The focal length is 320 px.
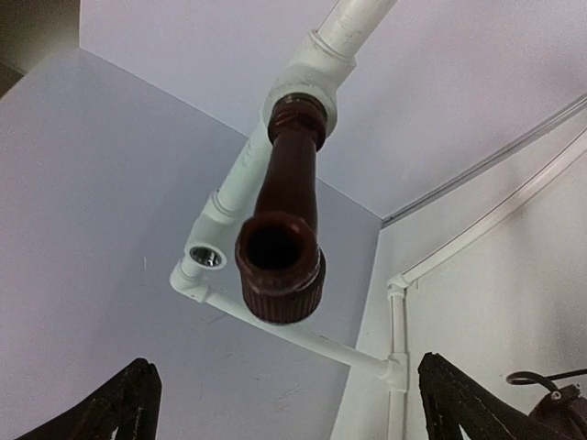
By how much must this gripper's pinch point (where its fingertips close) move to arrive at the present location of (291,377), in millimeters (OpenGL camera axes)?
(6, -254, -471)

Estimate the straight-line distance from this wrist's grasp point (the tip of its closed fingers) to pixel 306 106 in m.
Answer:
0.12

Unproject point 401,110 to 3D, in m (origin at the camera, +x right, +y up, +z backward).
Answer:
(0.216, 0.209, -0.548)

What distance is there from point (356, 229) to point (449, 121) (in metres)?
0.35

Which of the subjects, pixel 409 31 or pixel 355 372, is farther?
pixel 355 372

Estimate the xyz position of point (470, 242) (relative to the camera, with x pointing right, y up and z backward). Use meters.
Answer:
(0.315, -0.037, -0.482)

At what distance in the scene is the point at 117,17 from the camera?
530 mm

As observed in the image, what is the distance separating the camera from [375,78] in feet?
1.68

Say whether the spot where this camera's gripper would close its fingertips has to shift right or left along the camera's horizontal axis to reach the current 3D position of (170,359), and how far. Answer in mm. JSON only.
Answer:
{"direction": "left", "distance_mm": 203}

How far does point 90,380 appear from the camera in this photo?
404 mm

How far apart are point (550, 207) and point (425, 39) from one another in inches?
12.75

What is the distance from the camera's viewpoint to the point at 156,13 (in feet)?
1.67

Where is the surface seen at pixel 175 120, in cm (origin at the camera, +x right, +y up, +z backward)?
(-25.4, 22.9, -66.8)

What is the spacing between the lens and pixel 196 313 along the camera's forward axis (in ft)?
1.76

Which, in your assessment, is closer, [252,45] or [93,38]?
[252,45]

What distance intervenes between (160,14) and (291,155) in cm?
60.9

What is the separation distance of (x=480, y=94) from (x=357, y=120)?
24.8cm

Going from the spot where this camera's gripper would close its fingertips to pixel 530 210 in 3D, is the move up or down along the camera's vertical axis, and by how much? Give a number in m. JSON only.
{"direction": "up", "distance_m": 0.067}

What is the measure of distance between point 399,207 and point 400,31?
0.45 m

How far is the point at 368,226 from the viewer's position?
31.31 inches

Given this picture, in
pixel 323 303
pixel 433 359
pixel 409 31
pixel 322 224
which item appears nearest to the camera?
pixel 433 359

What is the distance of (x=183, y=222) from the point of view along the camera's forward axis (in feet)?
1.94

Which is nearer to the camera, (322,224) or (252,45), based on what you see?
(252,45)

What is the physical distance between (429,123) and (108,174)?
0.63 m

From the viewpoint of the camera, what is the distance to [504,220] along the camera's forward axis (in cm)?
42.6

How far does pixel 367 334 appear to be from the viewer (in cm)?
61.7

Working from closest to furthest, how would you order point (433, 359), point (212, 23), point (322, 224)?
point (433, 359), point (212, 23), point (322, 224)
